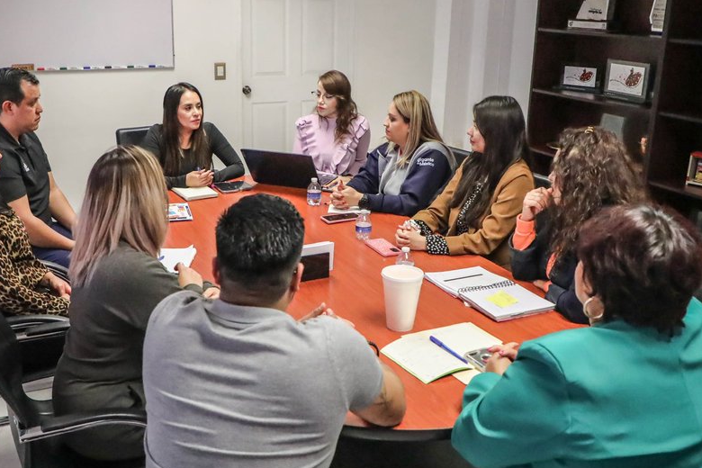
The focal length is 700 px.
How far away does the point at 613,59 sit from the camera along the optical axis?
434 centimetres

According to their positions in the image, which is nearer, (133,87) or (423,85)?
(133,87)

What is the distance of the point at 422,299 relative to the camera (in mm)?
2213

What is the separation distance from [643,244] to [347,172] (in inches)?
114

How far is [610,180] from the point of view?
2.27 m

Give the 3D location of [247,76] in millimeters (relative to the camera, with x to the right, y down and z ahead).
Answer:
(-766, -1160, 5100)

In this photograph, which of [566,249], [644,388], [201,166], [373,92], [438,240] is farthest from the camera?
[373,92]

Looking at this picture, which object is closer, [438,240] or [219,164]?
[438,240]

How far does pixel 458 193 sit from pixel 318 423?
187 cm

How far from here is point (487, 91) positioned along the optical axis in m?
5.24

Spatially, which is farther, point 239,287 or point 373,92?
point 373,92

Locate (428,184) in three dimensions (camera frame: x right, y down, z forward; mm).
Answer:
(348, -227, 3194)

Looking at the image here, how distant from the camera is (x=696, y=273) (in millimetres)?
1349

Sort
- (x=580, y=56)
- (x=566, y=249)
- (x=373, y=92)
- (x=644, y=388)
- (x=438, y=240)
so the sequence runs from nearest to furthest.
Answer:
1. (x=644, y=388)
2. (x=566, y=249)
3. (x=438, y=240)
4. (x=580, y=56)
5. (x=373, y=92)

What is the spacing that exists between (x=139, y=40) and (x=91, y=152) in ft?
2.72

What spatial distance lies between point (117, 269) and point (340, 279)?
0.83 meters

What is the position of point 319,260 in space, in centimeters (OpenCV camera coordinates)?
(-11, 9, 229)

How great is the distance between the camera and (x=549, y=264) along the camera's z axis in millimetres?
2300

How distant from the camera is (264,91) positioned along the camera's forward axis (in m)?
5.20

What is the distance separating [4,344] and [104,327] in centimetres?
34

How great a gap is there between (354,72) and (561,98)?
1607 millimetres

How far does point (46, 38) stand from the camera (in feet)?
14.4

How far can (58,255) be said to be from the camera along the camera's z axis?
304cm
